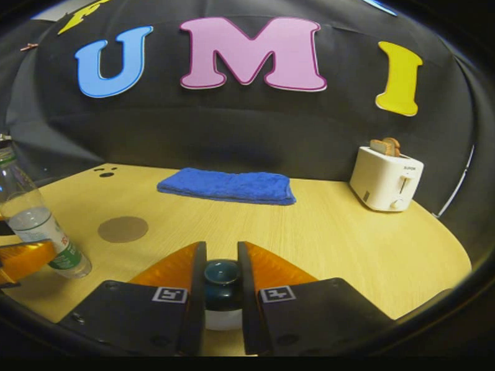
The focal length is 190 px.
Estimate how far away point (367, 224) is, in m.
0.301
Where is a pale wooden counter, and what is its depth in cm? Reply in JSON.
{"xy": [349, 241], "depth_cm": 26.4}
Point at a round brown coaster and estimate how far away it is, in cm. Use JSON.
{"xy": [123, 229], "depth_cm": 31.3}
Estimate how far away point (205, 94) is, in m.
0.445
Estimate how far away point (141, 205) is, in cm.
40.1
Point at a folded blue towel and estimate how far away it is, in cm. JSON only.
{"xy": [225, 185], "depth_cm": 47.7}
